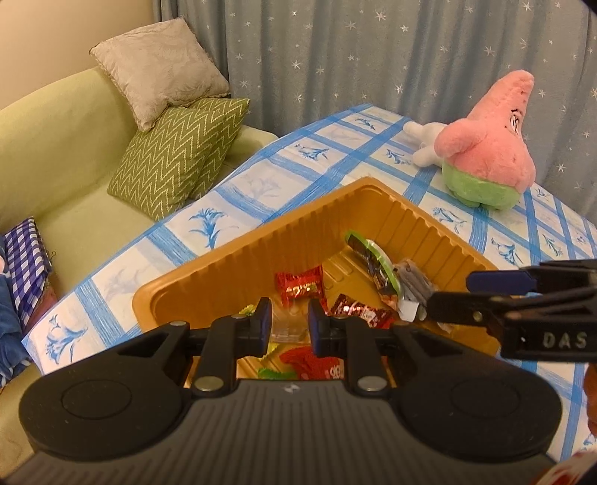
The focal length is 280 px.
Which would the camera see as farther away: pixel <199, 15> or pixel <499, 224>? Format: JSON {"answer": "pixel <199, 15>"}
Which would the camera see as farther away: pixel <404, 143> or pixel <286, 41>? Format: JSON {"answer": "pixel <286, 41>"}
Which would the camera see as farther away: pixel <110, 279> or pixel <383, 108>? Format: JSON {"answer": "pixel <383, 108>"}
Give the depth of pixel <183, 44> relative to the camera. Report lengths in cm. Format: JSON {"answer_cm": 84.4}
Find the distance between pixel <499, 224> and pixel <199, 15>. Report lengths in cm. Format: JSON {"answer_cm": 126.2}
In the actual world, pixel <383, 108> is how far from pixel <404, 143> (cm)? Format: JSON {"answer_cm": 25.7}
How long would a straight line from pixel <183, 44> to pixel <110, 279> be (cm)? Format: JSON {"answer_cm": 102.0}
